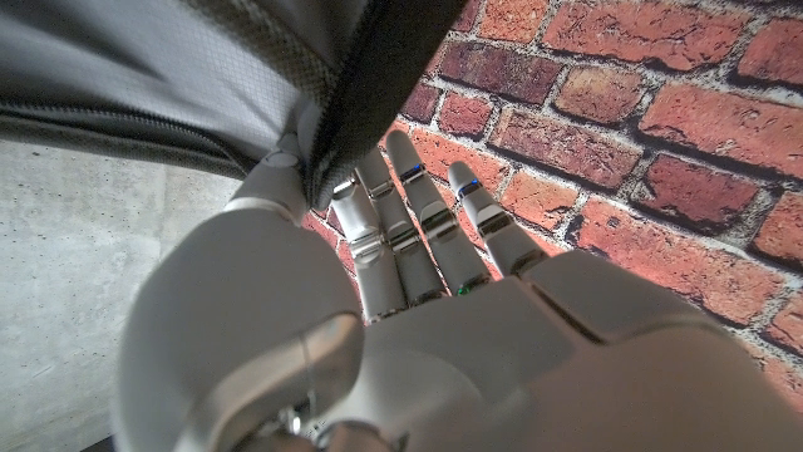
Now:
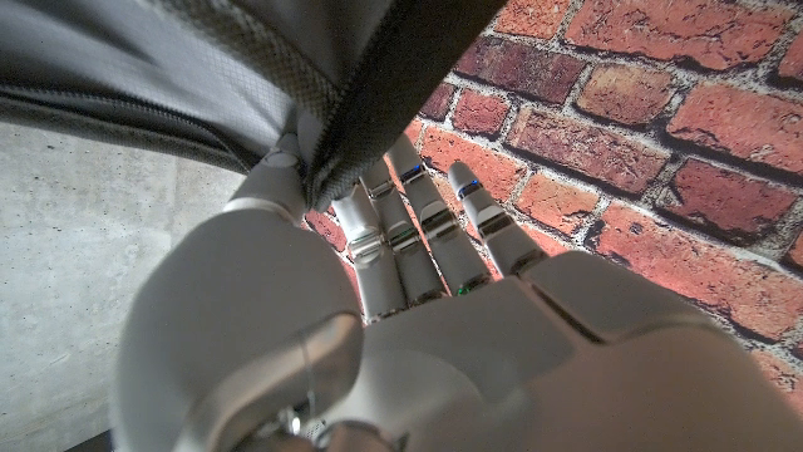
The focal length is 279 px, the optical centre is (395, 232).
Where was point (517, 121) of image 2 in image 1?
[499, 121]
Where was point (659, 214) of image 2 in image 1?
[634, 207]
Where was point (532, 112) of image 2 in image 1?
[513, 113]
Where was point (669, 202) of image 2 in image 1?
[643, 196]
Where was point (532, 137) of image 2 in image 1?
[514, 137]
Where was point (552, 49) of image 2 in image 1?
[531, 53]
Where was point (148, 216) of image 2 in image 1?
[136, 223]
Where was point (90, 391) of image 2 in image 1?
[76, 403]
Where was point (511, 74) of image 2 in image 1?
[493, 77]
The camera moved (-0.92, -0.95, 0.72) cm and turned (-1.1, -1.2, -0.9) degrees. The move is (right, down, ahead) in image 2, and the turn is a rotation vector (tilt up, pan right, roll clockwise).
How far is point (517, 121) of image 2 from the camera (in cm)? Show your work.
Same point in image 1: (499, 121)
Lens distortion: small, but non-square pixels can throw off triangulation
Depth ≈ 40.7 cm
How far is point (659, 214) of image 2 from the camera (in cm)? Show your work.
Same point in image 1: (634, 207)
Lens distortion: small
Without the rotation = (634, 207) rotated by (1.1, 1.2, 0.9) degrees = (645, 205)
Shift in x = 645 − 659 = -14 px
Pixels from centre = 645 − 395 = 250 px
Depth = (focal length × move right − pixels from centre × move ahead) ÷ shift = (279 × (-0.92) − 250 × 0.72) ÷ (-14) = (-256.68 − 180) ÷ (-14) = -436.68 ÷ (-14) = 31.2 cm
